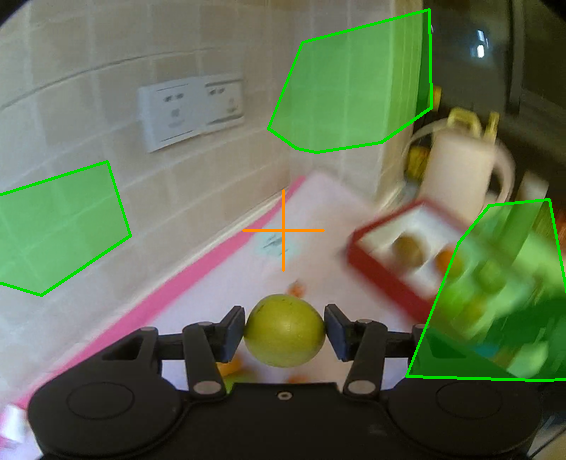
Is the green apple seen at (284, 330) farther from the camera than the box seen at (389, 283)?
No
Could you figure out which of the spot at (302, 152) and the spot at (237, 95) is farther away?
The spot at (302, 152)
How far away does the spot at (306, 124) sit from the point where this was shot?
48.5 cm
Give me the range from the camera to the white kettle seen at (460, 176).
42.8 cm
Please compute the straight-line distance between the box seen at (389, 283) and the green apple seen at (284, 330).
26.5 cm
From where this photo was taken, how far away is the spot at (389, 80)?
34.5 cm
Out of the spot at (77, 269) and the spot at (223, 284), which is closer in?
The spot at (77, 269)
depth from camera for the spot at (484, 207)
46.2 cm
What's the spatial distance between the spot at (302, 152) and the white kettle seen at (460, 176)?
33.3 cm
